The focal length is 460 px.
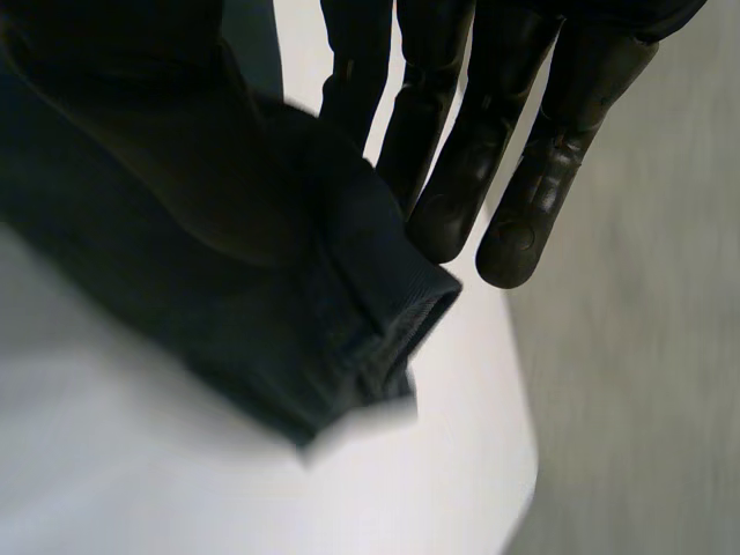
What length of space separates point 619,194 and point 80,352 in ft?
1.957

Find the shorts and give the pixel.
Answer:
(267, 290)

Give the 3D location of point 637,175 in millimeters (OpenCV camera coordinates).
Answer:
(336, -122, 559)

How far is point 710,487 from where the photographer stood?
0.548 m

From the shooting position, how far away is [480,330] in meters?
0.594

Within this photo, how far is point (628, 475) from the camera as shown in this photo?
59.9 centimetres

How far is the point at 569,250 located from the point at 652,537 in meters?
0.390

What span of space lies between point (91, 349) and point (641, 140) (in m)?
0.610

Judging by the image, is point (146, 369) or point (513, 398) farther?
point (513, 398)

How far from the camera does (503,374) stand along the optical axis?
24.70 inches

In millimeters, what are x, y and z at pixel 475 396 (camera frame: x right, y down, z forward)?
(134, 149, 556)

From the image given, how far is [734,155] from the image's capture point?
504 mm

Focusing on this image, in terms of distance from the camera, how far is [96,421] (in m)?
0.205

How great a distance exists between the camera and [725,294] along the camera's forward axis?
521mm

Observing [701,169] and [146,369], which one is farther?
[701,169]

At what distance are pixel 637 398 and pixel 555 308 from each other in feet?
0.495

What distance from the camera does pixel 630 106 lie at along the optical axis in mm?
555
